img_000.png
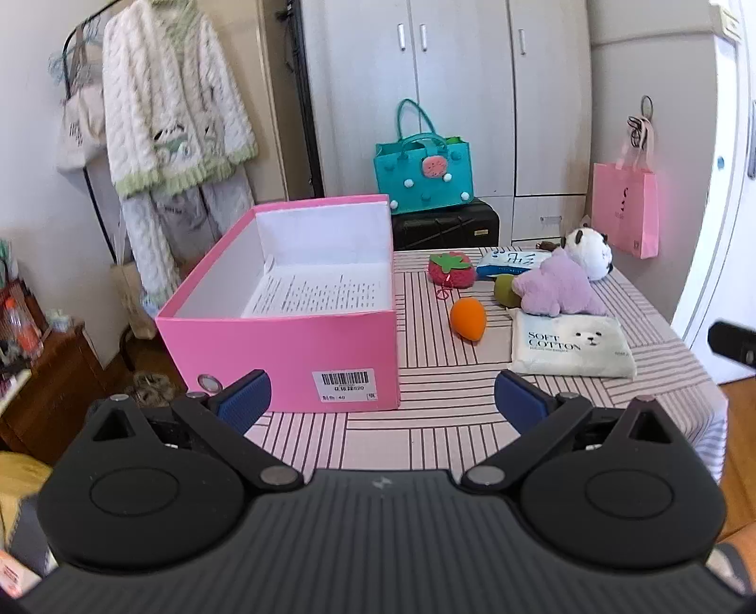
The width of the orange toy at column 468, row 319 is 1.6 inches.
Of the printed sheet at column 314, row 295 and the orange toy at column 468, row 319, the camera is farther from the printed sheet.
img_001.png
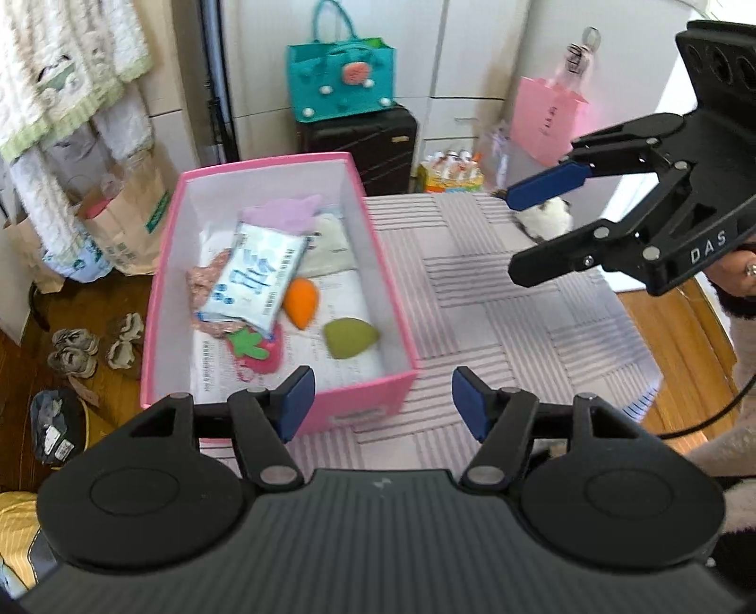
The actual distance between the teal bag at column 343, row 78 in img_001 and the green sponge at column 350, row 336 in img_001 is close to 29.1 inches.
